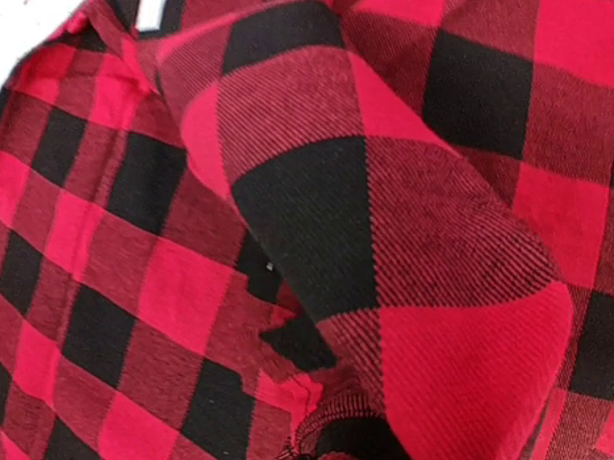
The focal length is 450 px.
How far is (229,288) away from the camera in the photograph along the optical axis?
184 mm

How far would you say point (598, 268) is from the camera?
0.448 feet

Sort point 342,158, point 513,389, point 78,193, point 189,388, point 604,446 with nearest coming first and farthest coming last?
point 513,389 < point 342,158 < point 604,446 < point 189,388 < point 78,193

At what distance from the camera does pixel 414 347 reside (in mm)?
90

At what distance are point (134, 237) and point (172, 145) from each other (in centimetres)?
4.7

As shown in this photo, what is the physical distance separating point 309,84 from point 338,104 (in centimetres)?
1.2

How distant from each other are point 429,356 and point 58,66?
0.26 meters

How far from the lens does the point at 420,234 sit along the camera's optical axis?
0.323 ft

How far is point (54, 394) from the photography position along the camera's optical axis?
0.21 meters

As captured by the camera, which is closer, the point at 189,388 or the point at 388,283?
the point at 388,283

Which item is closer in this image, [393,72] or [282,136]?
[282,136]

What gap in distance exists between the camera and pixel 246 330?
18.0 cm

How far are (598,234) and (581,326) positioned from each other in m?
0.03

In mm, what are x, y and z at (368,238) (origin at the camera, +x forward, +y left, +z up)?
(99, -14, -2)

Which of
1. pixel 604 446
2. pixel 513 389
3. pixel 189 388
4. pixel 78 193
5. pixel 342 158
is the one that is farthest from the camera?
pixel 78 193

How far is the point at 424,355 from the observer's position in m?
0.09

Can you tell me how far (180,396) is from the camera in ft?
0.61

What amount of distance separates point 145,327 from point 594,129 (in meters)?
0.21

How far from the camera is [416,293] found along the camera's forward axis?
0.09 meters

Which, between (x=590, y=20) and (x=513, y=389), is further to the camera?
(x=590, y=20)

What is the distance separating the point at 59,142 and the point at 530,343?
0.808 feet

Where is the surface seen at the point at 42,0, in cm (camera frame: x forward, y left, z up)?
(25.3, 18.9, 16.4)

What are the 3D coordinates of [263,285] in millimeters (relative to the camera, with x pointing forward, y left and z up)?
(179, 18, -22)
